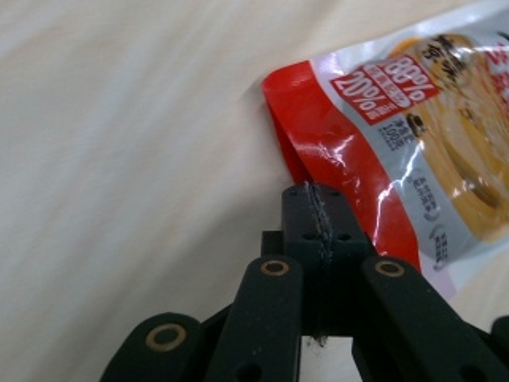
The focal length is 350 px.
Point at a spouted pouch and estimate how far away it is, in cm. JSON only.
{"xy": [468, 136], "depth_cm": 12.4}
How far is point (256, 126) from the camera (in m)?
0.121
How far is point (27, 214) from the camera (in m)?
0.102
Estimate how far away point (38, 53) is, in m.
0.109
